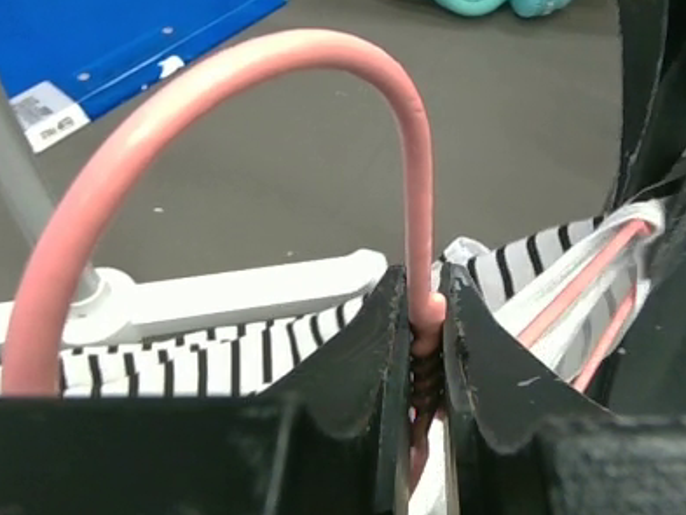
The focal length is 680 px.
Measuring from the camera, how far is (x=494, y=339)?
0.100 m

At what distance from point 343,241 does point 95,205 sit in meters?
0.414

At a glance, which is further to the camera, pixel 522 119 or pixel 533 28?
pixel 533 28

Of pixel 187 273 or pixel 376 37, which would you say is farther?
pixel 376 37

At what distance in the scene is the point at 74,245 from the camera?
86 mm

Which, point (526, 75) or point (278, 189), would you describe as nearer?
point (278, 189)

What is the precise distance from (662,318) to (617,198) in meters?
0.231

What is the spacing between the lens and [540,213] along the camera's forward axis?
1.657 feet

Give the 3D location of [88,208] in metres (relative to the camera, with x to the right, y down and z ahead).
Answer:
(-0.030, -0.006, 0.085)

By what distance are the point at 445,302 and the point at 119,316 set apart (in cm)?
35.8

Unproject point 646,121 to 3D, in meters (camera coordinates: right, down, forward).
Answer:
(0.109, -0.049, 0.231)

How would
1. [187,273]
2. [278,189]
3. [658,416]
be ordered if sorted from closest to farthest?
1. [658,416]
2. [187,273]
3. [278,189]

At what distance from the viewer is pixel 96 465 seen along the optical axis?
0.035 m

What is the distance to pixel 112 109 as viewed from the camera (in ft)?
1.910

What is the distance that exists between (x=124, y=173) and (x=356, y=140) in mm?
476

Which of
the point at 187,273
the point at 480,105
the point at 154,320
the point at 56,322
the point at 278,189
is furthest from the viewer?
the point at 480,105

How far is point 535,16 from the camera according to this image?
0.618 meters

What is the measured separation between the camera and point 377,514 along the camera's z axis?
59 millimetres

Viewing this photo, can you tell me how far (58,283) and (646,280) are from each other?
218mm

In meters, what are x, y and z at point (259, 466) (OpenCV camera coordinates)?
(-0.004, 0.010, 0.034)

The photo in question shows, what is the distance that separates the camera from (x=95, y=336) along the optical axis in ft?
1.424

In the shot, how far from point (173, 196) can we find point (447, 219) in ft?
0.677

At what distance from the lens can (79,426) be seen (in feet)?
0.121
